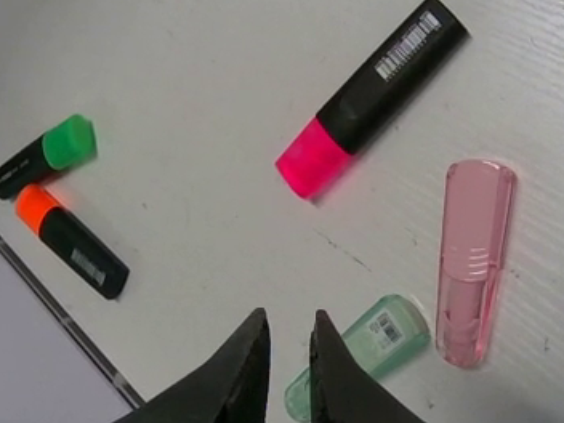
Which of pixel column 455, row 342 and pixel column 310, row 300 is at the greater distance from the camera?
pixel column 310, row 300
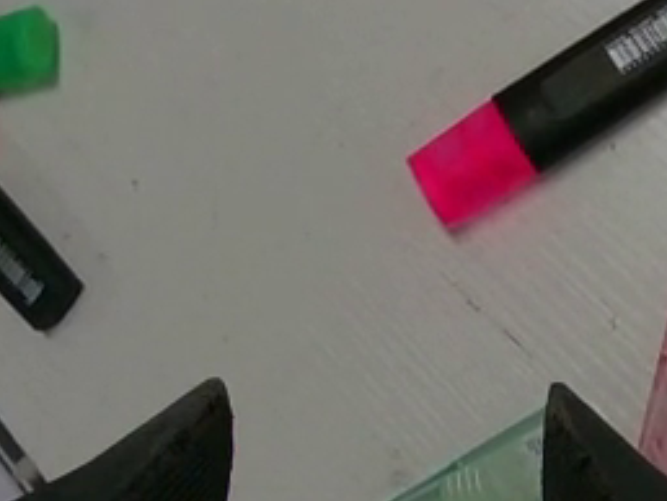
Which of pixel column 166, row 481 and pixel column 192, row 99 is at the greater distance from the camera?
pixel column 192, row 99
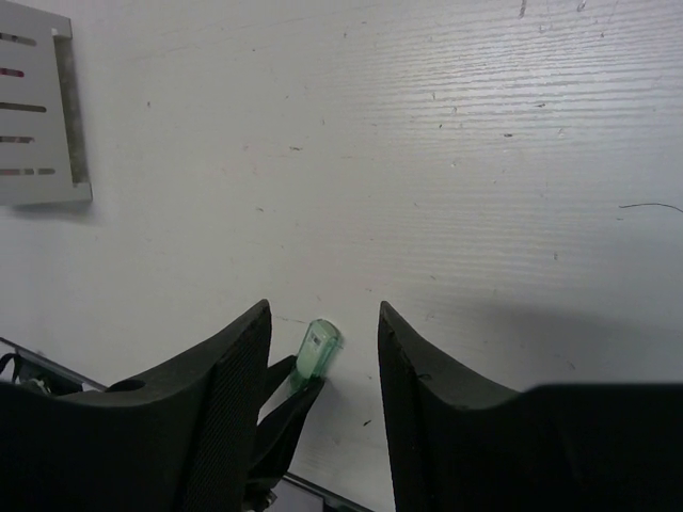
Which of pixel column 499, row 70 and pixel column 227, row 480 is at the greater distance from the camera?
pixel column 499, row 70
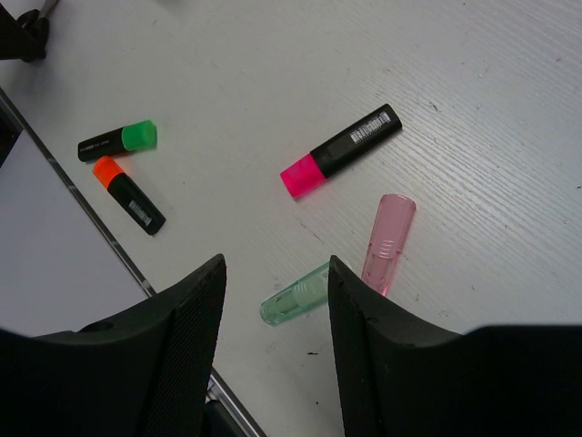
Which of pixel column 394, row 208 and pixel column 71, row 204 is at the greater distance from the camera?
pixel column 71, row 204
